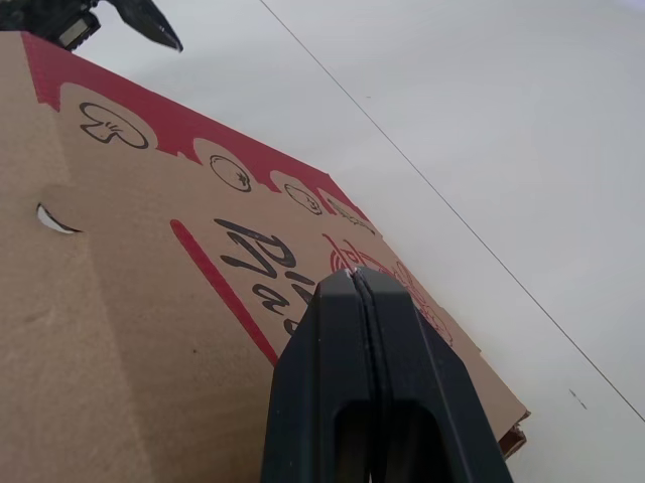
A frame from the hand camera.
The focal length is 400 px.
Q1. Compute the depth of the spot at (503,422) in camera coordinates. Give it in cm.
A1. about 17.8 centimetres

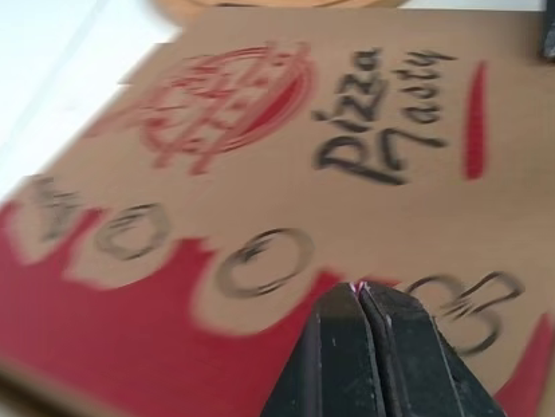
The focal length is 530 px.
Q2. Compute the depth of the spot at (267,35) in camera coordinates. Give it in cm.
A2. about 20.6 centimetres

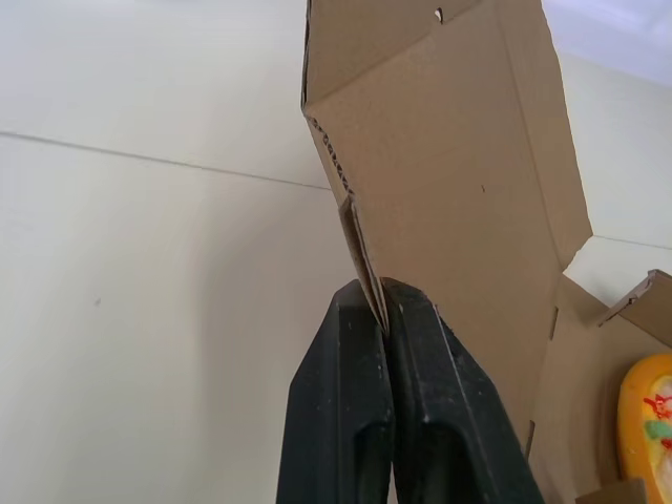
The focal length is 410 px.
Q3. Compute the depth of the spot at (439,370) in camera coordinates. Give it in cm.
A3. about 6.3 centimetres

